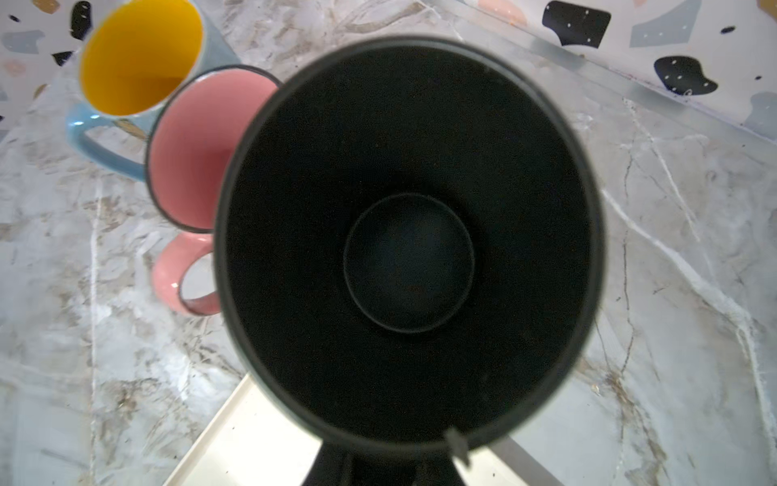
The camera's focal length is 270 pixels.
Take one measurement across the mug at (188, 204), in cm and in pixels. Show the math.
Real size ≈ 12.1 cm
Edges: (163, 300), (226, 66)
Apparent size = sqrt((226 - 163)^2 + (300 - 66)^2) = 242 px
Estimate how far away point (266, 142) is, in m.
0.065
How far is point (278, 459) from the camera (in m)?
0.216
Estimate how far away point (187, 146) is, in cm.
15.9
